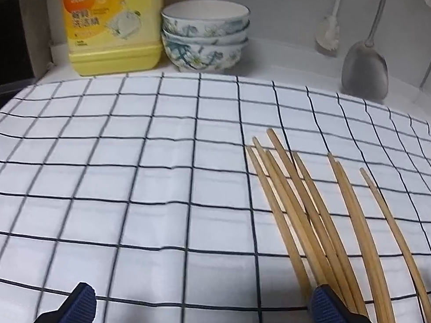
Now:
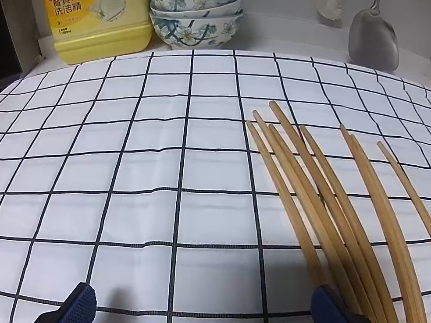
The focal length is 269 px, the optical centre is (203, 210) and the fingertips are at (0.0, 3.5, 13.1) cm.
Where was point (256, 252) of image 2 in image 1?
[252, 258]
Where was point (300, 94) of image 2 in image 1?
[295, 122]
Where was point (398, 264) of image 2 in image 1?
[371, 273]
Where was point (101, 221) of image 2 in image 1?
[121, 227]
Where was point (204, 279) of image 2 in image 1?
[212, 278]
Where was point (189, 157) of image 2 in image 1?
[197, 176]
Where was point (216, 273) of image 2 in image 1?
[220, 274]
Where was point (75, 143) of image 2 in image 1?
[93, 155]
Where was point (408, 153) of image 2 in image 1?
[388, 179]
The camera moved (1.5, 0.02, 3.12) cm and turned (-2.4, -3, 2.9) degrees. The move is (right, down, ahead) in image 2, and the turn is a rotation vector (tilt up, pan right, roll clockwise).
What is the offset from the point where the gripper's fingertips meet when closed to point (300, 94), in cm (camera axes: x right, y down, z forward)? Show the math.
In image 1: (295, 122)
Lens distortion: too large to triangulate
Estimated depth ≈ 24.5 cm
Right of the camera ≈ 10.0 cm
Down from the camera ≈ -11.9 cm
From the fingertips = (right, down, depth) − fingertips = (10.0, -11.9, 24.5) − (0.0, 3.5, 13.1) = (10.0, -15.4, 11.4) cm
Between the fingers? no
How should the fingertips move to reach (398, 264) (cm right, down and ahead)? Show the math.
In image 1: (371, 273)
Lens distortion: large, but it mostly cancels out here
Without the rotation = (371, 273) rotated by (2.4, 3, -2.9) degrees = (393, 254)
Shift in y = 254 − 264 = -10 px
Pixels from centre = 254 − 210 = 44 px
Depth = (focal length × move down − pixels from centre × move ahead) ÷ shift = (269 × 0.02 − 44 × 3.12) ÷ (-10) = (5.38 − 137.28) ÷ (-10) = -131.9 ÷ (-10) = 13.2 cm
Right of the camera ≈ 12.0 cm
Down from the camera ≈ 3.3 cm
From the fingertips = (right, down, depth) − fingertips = (12.0, 3.3, 13.2) − (0.0, 3.5, 13.1) = (12.0, -0.2, 0.1) cm
Between the fingers? no
